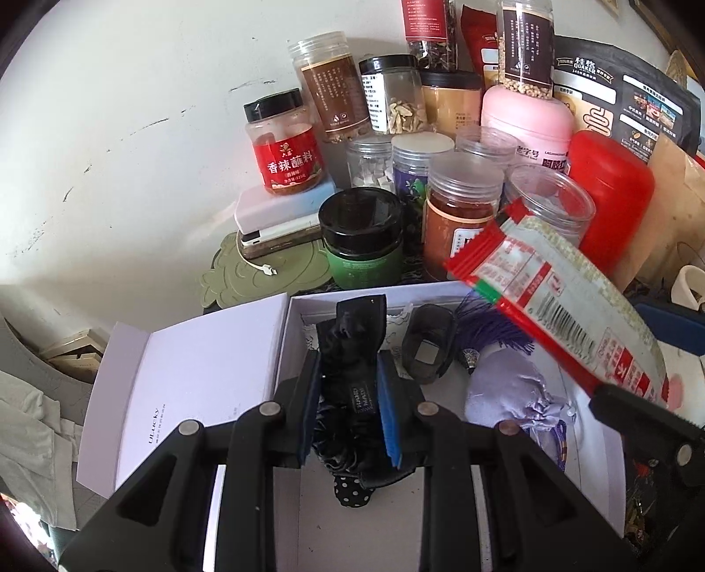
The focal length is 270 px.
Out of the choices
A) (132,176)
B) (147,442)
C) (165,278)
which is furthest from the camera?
(165,278)

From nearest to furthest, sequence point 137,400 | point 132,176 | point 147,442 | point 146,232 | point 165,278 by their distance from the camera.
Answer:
point 147,442
point 137,400
point 132,176
point 146,232
point 165,278

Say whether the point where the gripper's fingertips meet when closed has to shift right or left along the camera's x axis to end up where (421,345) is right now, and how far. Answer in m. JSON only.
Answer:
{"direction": "right", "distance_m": 0.050}

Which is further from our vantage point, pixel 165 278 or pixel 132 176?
pixel 165 278

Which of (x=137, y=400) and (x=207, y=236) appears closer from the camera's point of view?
(x=137, y=400)

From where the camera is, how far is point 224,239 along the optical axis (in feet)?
1.180

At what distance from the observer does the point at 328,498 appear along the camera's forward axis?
0.146 meters

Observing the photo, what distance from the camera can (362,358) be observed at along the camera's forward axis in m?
0.121

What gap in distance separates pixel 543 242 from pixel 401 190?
0.552ft

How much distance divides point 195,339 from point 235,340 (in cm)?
5.9

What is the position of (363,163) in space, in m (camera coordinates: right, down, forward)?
(0.016, -0.130, 0.271)

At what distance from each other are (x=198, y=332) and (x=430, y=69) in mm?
353

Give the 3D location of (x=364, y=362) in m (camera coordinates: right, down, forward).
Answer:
(0.007, 0.036, 0.120)

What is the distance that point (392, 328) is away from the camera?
18.2 centimetres

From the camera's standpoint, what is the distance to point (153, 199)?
289 millimetres

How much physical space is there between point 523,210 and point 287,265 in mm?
249

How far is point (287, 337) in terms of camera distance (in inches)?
7.11

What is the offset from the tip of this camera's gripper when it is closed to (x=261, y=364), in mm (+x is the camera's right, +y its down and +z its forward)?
(-56, 18, 33)

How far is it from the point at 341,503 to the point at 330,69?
1.159 ft

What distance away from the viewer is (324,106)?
0.228 meters

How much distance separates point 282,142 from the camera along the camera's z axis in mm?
234

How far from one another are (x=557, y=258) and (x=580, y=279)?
1.4cm

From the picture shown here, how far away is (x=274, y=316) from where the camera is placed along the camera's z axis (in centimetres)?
18.7

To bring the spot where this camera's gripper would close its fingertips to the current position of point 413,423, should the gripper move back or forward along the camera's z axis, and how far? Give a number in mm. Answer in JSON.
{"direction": "back", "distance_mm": 55}

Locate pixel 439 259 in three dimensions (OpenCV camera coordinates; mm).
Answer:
(78, -21, 223)

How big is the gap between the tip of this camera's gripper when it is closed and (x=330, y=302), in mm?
73
